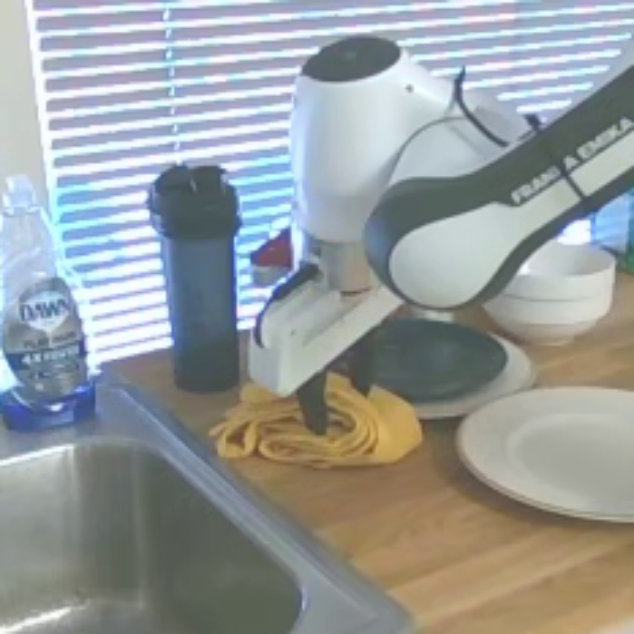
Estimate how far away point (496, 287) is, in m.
0.704
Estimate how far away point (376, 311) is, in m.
0.919
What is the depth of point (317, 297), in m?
0.839
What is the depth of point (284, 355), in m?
0.839
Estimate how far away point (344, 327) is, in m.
0.890
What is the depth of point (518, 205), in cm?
66.2
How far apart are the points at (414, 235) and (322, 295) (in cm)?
16.5
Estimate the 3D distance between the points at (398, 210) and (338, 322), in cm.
19.7
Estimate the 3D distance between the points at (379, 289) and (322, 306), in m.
0.081
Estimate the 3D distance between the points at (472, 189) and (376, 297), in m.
0.247
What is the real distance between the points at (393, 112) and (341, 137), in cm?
3.9
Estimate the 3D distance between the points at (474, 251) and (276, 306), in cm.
18.9
